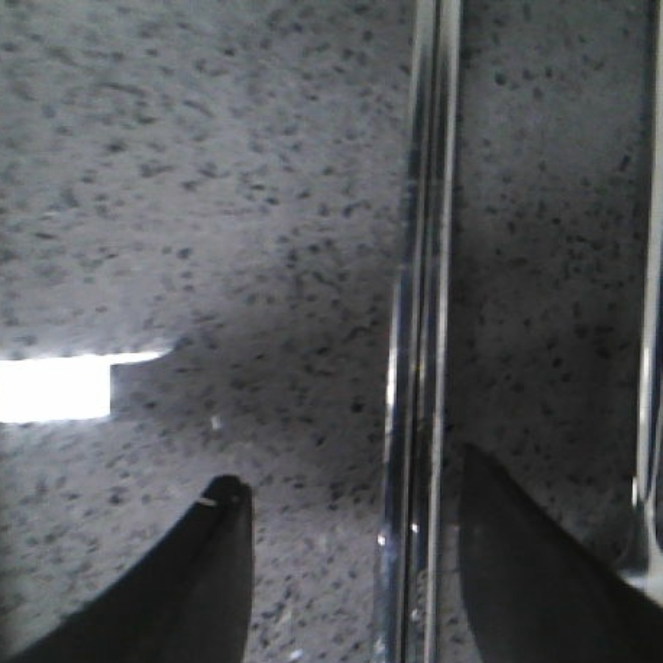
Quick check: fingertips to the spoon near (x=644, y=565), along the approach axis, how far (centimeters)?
Approx. 3.2 centimeters

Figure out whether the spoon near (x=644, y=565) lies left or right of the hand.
Right

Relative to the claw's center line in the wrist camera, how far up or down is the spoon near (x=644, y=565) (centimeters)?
3.2 centimeters down

